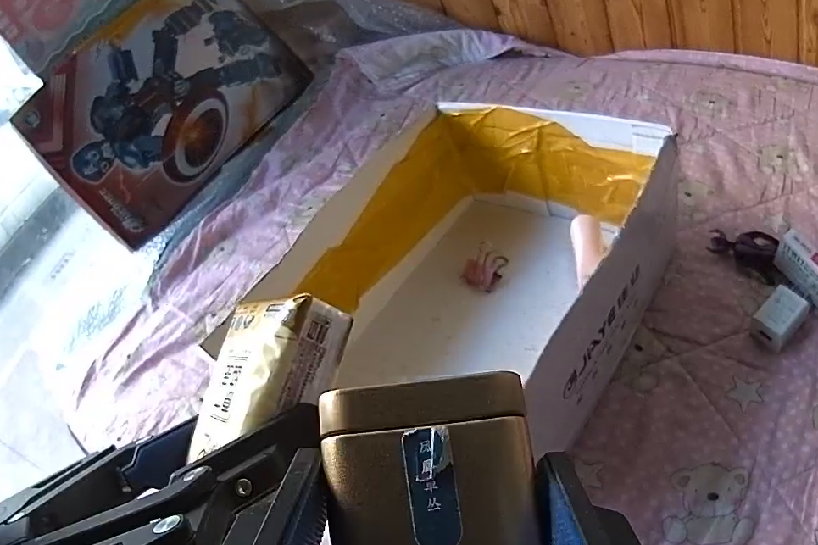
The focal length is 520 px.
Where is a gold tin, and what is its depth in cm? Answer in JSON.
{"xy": [436, 525], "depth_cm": 10.3}
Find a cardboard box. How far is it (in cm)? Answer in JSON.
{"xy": [474, 176], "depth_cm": 50.8}
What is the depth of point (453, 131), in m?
0.468
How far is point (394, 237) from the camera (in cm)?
47.1
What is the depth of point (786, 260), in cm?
33.3
